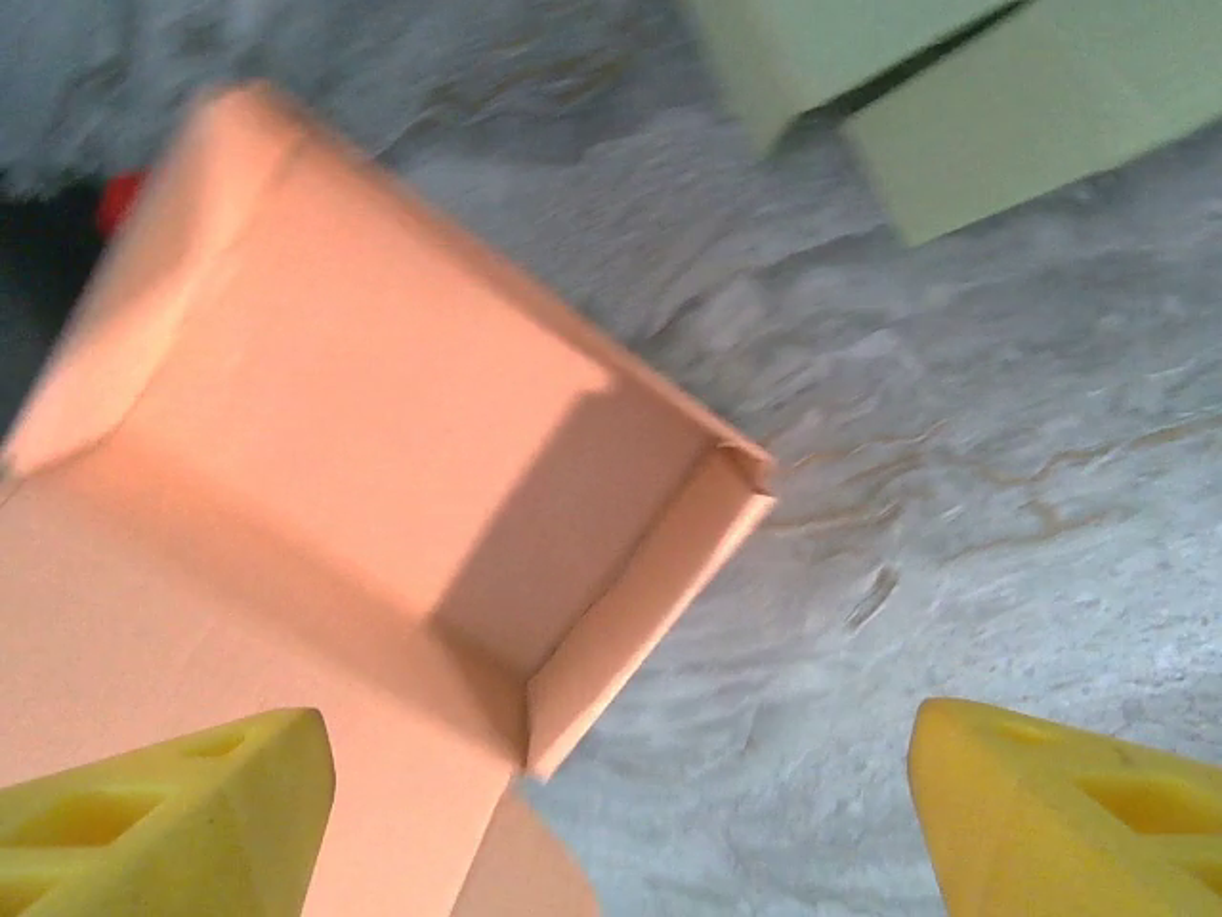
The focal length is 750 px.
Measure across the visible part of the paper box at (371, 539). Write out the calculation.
Physical span ≈ 15.1 cm
Opposite edges: (35, 393), (642, 657)
Span in pixels = sqrt((642 - 35)^2 + (657 - 393)^2) = 662 px
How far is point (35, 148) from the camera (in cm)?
40.9
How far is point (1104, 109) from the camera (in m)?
0.144
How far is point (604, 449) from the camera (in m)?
0.218
